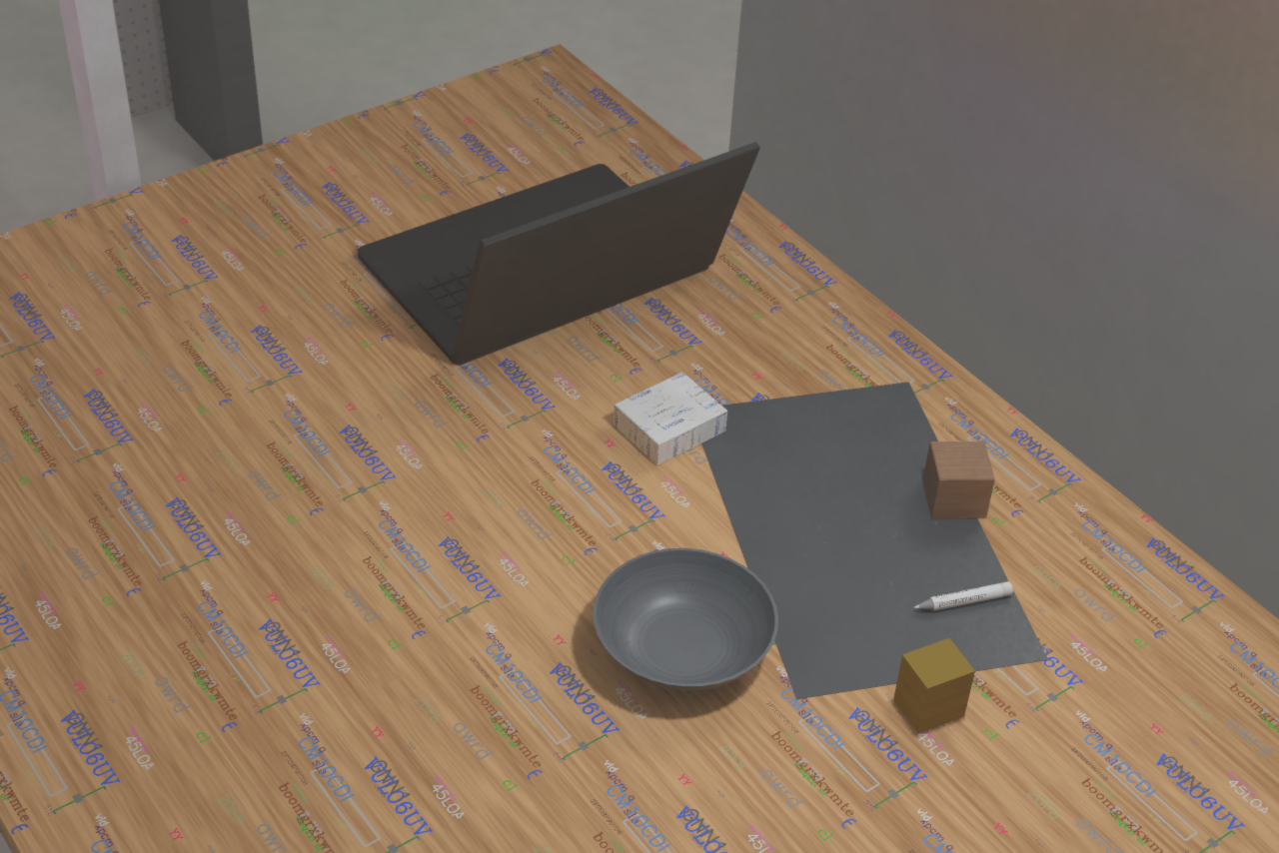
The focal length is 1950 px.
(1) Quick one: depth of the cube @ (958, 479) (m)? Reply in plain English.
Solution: About 1.84 m from the camera.
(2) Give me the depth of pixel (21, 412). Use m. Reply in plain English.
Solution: Somewhere near 1.93 m.
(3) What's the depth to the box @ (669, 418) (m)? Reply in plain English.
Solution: It's about 1.92 m away.
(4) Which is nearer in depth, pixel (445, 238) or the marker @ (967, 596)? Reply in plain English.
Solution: The marker @ (967, 596).
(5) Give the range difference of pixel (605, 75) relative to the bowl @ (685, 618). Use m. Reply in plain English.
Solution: Pixel (605, 75) sits 2.40 m further back.
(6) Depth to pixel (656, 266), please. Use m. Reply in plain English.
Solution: Estimated at 2.07 m.
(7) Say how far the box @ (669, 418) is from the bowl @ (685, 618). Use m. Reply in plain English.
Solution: The distance is about 0.24 m.
